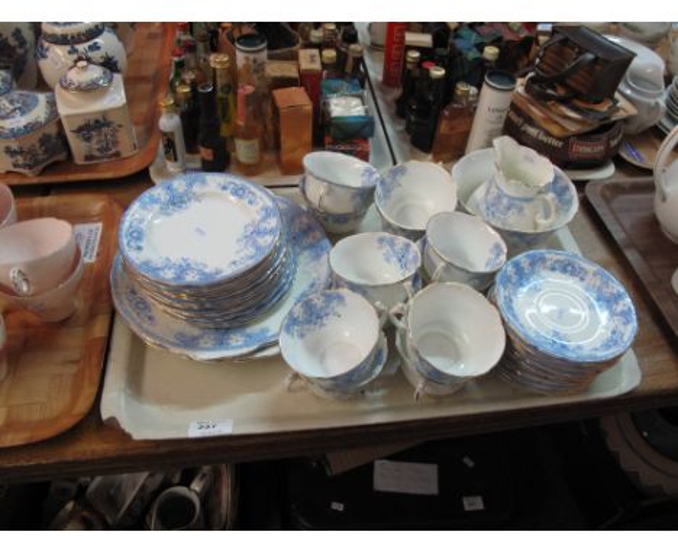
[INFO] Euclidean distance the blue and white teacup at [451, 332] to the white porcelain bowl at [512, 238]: 0.12 m
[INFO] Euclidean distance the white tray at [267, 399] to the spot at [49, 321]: 0.22 m
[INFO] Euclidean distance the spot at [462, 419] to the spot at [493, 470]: 0.29 m
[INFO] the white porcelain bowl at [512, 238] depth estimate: 0.79 m
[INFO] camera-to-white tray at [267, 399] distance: 0.72 m
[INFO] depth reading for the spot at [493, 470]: 0.98 m
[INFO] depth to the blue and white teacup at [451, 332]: 0.74 m
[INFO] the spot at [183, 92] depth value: 0.89 m
